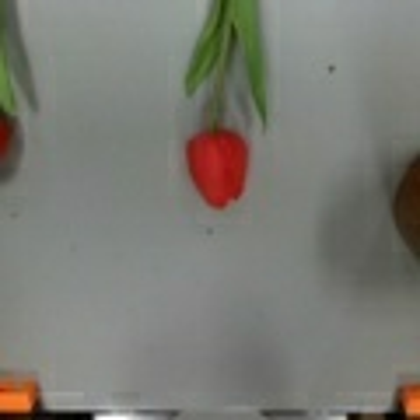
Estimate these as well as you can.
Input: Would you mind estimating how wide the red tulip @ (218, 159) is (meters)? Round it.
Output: 0.03 meters
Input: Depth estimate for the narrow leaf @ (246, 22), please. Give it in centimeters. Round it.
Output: 27 centimeters
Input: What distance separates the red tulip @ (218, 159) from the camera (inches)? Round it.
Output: 11 inches
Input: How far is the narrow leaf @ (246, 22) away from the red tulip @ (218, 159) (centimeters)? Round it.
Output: 7 centimeters
